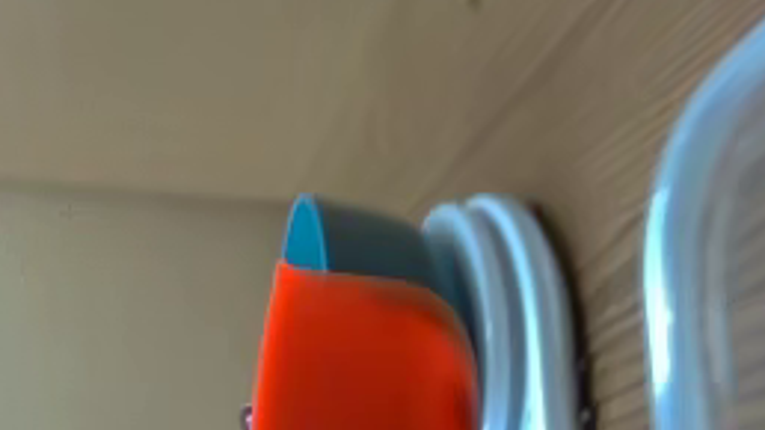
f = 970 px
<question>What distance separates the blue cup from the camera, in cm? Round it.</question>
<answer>39</answer>
